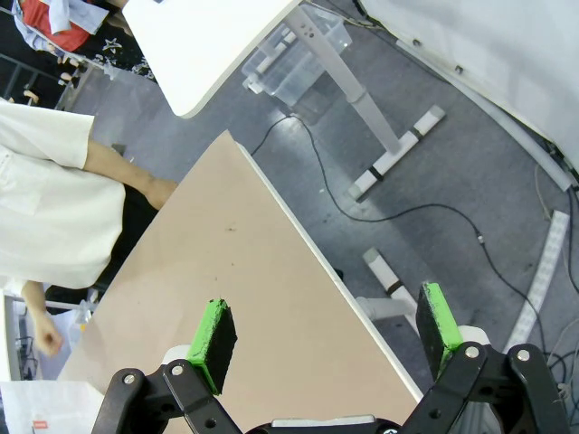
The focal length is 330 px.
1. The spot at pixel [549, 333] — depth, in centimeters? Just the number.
75.8
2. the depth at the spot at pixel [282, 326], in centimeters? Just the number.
34.6
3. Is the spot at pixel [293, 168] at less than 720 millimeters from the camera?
no
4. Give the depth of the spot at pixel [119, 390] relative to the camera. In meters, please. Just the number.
0.078
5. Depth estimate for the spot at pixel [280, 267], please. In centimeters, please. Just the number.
36.2
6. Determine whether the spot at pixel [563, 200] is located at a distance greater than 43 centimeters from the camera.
yes
